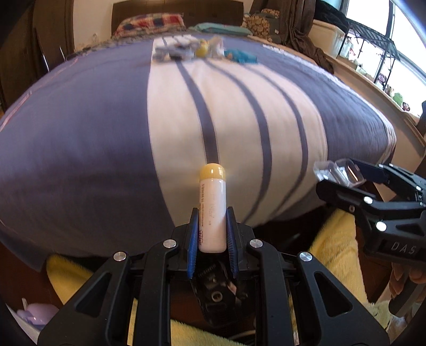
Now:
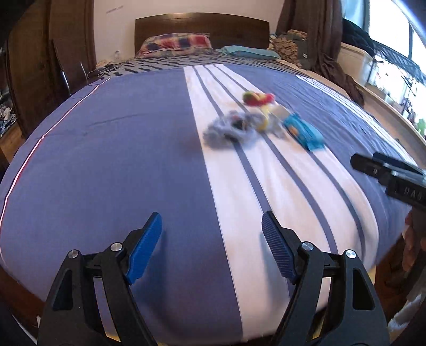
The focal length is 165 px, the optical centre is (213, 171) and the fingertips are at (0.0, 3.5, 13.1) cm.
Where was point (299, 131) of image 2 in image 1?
[233, 54]
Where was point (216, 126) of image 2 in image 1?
[160, 48]
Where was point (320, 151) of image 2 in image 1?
[252, 64]
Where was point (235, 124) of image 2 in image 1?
[176, 47]
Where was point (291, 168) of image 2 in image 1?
[219, 68]
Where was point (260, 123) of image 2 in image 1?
[198, 47]
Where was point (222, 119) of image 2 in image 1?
[167, 45]
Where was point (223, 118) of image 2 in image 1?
[168, 45]
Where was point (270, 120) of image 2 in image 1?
[208, 48]
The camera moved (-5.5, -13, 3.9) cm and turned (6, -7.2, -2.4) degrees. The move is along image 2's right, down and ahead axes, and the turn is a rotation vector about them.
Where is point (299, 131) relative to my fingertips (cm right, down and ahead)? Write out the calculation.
In image 1: (233, 54)
Lens distortion: too large to triangulate
Estimated depth: about 22.8 cm
Right of the camera: about 13.5 cm
Down from the camera: about -6.3 cm
From the fingertips = (right, down, depth) - fingertips = (13.5, -6.3, 22.8) - (0.0, 3.5, 13.1) = (13.5, -9.8, 9.7) cm
Is that point where the fingertips would close? no
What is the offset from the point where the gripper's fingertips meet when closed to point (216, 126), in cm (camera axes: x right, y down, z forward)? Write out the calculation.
In image 1: (160, 48)
Lens distortion: too large to triangulate
Estimated depth: about 19.7 cm
Right of the camera: about 0.3 cm
Down from the camera: about -5.6 cm
From the fingertips = (right, down, depth) - fingertips = (0.3, -5.6, 19.7) - (0.0, 3.5, 13.1) = (0.3, -9.1, 6.6) cm
Is that point where the fingertips would close? no
